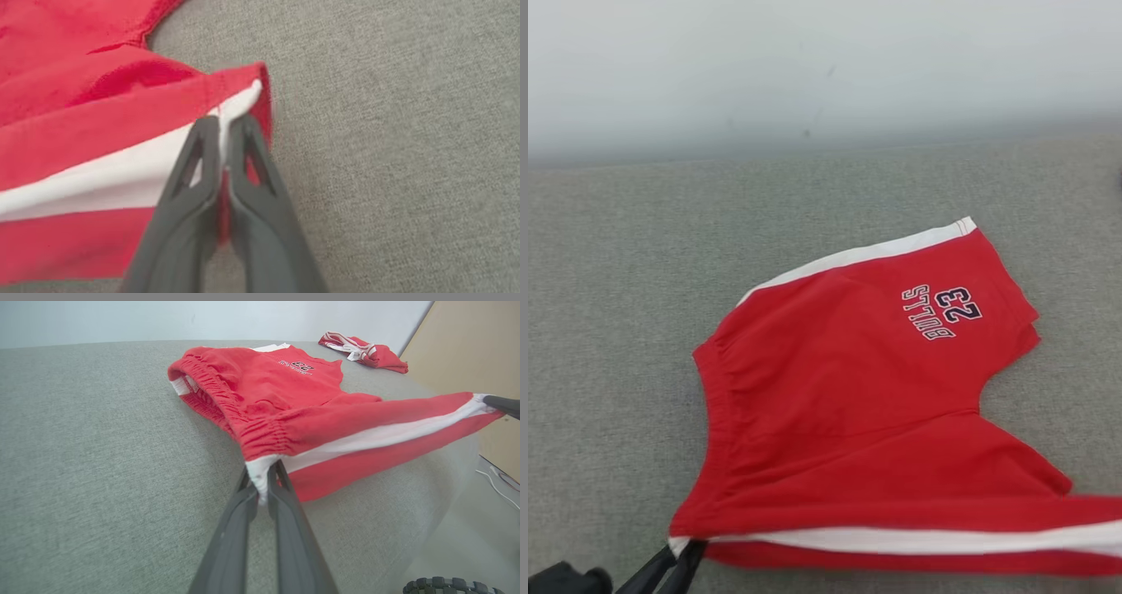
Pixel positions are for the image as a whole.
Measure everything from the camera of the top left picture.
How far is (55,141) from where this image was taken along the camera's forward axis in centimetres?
15.1

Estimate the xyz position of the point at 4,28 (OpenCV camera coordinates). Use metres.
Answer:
(-0.173, -0.079, 0.286)

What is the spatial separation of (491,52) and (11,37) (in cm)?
28.1

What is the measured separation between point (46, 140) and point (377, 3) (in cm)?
16.8

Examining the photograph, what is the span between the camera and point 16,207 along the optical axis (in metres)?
0.147

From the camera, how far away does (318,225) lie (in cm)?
18.3

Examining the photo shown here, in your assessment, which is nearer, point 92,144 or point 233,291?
point 92,144

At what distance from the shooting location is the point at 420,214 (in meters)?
0.174

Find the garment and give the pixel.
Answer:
(1, 118)

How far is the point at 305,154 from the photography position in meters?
0.198

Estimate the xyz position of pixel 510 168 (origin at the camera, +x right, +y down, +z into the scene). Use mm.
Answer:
(95, 8, 171)

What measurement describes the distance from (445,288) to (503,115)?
7.3cm

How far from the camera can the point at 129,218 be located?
0.146 metres

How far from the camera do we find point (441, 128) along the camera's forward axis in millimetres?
185

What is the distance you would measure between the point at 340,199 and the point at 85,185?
0.326 ft

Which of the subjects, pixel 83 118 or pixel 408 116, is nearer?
pixel 83 118

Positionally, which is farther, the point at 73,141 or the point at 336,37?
the point at 336,37

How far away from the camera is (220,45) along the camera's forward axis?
0.242 m
